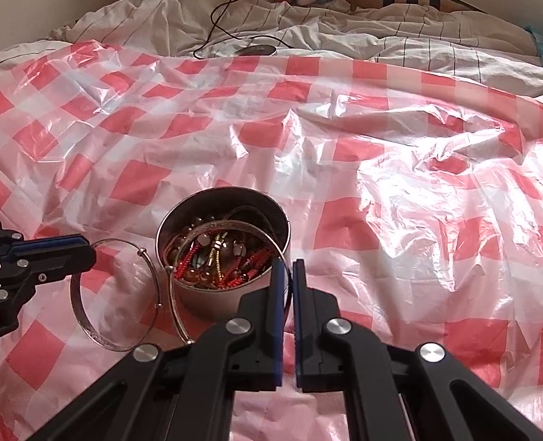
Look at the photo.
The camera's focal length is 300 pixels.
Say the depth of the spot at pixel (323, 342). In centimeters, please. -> 7.7 centimeters
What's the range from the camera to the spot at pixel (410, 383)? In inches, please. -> 2.5 inches
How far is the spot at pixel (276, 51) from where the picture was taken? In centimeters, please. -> 52.8 centimeters
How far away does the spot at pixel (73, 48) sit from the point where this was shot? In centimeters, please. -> 39.5 centimeters
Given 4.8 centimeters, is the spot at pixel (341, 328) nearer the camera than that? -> No
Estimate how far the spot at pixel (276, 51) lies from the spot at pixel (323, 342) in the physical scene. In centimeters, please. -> 58.6 centimeters
